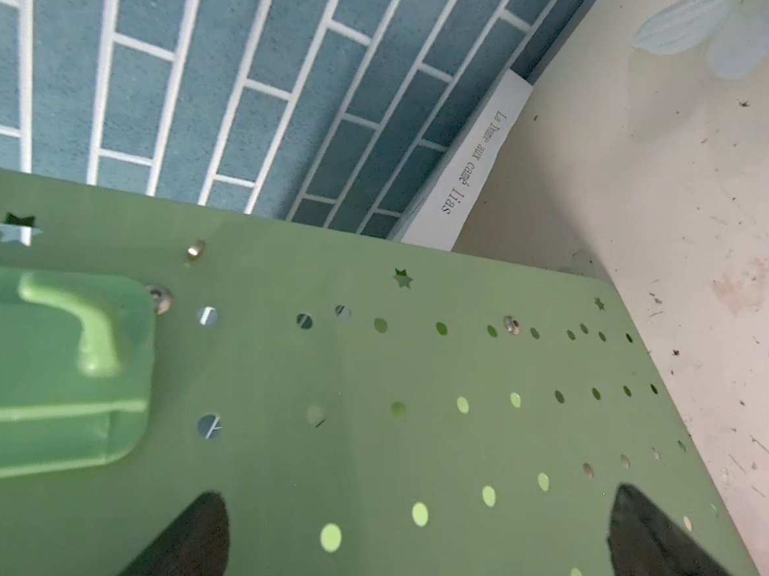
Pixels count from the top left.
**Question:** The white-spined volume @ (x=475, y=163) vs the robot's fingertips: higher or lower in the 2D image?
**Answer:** Higher

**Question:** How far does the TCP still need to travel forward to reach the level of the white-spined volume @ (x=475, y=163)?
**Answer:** 277 mm

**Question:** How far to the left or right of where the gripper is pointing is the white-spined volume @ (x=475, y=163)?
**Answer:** Right by 55 mm

